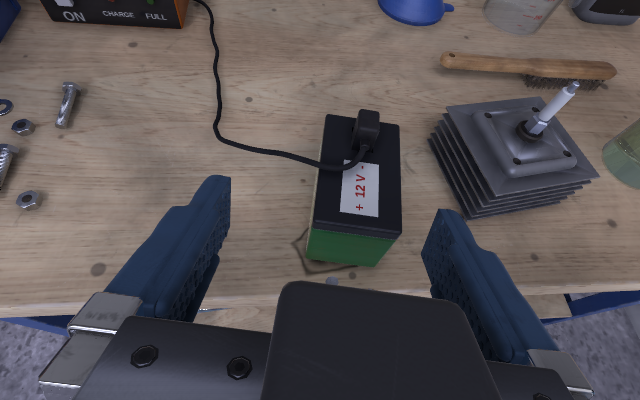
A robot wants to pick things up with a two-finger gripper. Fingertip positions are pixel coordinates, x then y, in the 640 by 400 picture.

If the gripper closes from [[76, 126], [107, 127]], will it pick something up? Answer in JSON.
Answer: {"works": false, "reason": "misses"}

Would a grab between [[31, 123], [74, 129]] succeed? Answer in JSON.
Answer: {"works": false, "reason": "blocked"}

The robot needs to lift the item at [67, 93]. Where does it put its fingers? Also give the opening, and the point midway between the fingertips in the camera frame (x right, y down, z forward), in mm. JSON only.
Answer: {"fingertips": [[53, 106], [83, 109]], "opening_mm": 32, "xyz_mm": [-284, -104, 375]}

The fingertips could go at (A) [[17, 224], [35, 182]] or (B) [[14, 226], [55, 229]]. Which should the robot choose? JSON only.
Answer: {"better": "A", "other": "misses"}

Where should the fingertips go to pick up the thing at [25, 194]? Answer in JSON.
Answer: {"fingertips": [[11, 217], [50, 188]]}

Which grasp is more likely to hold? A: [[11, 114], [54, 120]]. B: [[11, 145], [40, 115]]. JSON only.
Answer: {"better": "B", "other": "misses"}

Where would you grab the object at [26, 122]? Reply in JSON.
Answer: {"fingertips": [[6, 131], [45, 127]]}

